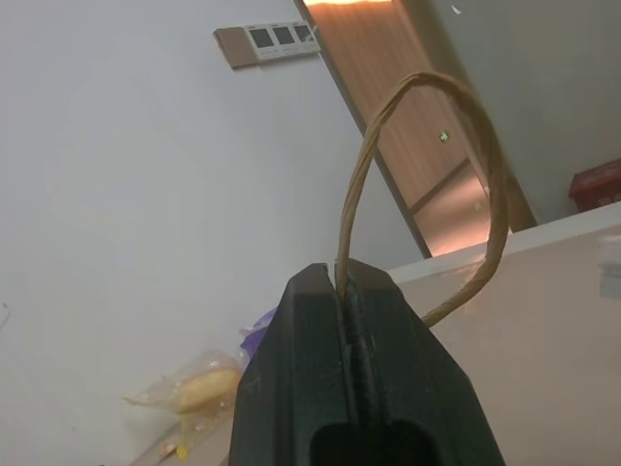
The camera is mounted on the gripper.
Compute the depth of the spot at (114, 120) in camera coordinates. Reply in plain English.
I'd estimate 79.5 cm.
Need depth of the spot at (155, 79) from the camera. Reply in plain English.
86.3 cm or so.
So how far is the spot at (299, 54) from the spot at (114, 120)? Reply in plain English.
Estimated: 56.4 cm.
